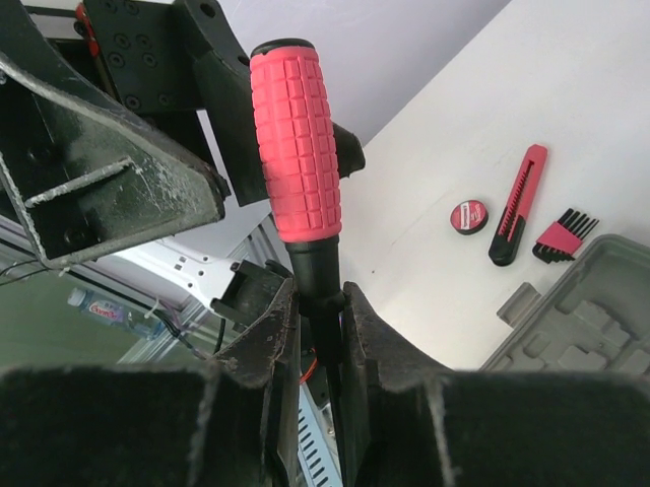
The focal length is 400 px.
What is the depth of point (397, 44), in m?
0.684
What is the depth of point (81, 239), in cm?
13.9
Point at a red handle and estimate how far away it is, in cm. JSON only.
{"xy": [295, 126], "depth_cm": 10.6}
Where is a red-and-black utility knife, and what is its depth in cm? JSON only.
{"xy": [509, 233], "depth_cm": 42.0}
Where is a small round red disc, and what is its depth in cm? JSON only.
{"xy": [468, 218], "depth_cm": 46.7}
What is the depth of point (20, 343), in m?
0.736
